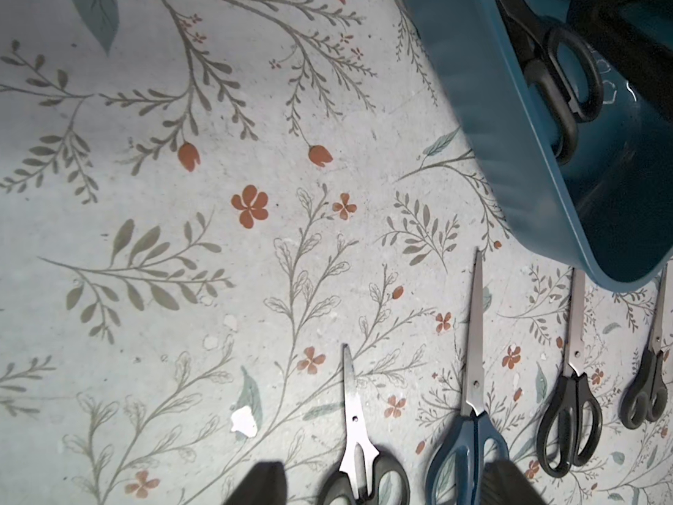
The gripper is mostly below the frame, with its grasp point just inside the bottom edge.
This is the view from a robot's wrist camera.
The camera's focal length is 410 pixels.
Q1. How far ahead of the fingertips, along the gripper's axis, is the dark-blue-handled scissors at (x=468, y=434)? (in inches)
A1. 4.5 in.

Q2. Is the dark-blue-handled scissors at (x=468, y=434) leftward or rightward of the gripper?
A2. Right.

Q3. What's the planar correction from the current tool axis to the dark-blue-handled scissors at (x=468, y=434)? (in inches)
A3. 1.8 in right and 4.8 in down.

